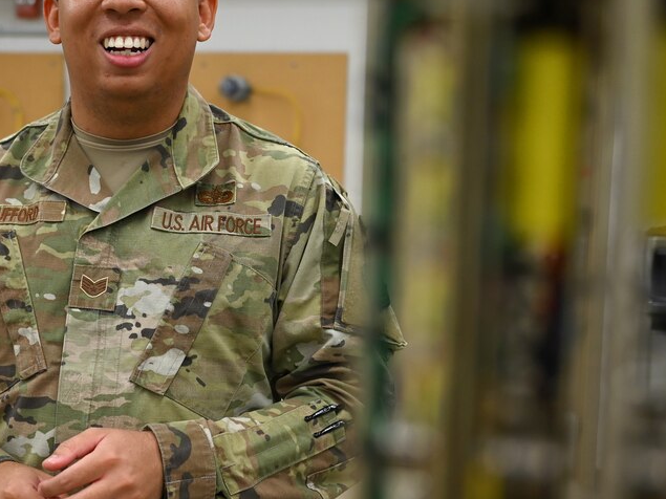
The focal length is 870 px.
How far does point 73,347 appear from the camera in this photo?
50.8 inches

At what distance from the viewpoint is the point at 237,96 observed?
384 centimetres

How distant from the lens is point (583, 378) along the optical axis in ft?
1.61

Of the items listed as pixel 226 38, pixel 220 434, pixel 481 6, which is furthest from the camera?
pixel 226 38

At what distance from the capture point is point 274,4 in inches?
152

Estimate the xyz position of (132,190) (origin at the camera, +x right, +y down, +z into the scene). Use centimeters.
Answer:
(-31, -9, 135)

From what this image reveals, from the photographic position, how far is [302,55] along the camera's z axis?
3.85 m

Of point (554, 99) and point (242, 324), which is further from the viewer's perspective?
point (242, 324)

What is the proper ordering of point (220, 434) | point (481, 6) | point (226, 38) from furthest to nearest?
point (226, 38)
point (220, 434)
point (481, 6)

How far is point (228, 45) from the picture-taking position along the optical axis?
390cm

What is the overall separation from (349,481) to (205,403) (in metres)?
0.26

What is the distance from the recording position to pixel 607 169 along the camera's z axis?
1.50 ft

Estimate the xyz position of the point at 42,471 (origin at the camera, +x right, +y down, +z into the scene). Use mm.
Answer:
(-424, 324, 1259)

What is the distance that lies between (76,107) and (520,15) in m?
1.09

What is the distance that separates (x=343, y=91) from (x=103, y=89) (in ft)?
8.66

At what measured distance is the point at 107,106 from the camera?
4.39ft

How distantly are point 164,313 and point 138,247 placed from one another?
0.11 meters

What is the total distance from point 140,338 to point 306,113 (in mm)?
2689

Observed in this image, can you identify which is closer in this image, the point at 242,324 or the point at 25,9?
the point at 242,324

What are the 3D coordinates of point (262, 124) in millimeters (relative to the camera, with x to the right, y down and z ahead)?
(-321, -571, 3944)

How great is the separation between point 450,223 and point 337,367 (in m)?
0.88

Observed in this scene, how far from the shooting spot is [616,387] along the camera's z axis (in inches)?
18.4

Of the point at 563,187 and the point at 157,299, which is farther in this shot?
the point at 157,299
